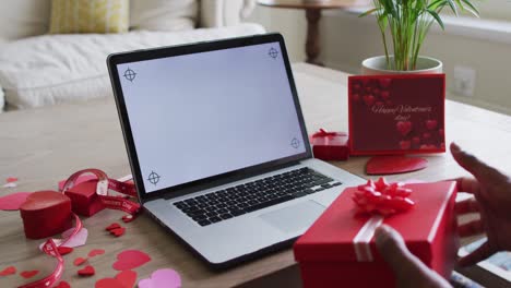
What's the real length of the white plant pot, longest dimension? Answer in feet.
Around 0.5 feet
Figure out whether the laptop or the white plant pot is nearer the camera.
The laptop
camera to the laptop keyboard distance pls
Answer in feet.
Around 4.6 feet
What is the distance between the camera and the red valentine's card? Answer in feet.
Around 5.3 feet
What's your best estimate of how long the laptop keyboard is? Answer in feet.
Around 0.8 feet
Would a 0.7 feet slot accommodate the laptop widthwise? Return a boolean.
False
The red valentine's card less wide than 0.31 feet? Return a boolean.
False
